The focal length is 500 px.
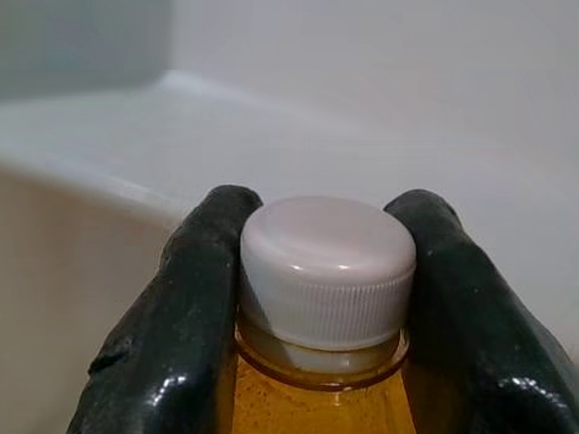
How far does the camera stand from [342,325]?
0.07m

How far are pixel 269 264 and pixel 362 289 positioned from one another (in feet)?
0.04

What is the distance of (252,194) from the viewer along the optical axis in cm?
9.2

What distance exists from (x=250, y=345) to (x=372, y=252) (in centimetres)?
2.4

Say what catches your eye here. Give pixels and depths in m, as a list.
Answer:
- white cap (328, 268): 0.070 m

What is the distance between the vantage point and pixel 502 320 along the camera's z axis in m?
0.06

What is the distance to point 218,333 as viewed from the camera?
0.06 m

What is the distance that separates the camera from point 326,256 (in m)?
0.07

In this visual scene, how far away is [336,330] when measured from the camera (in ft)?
0.23

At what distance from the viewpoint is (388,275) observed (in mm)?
72

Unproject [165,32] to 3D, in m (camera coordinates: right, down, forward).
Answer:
(-0.044, -0.066, 0.172)

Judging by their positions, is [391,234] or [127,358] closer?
[127,358]

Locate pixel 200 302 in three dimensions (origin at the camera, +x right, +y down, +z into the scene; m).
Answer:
(-0.012, 0.011, 0.064)

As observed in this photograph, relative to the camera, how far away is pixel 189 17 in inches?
6.64

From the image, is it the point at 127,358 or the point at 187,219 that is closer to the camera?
the point at 127,358
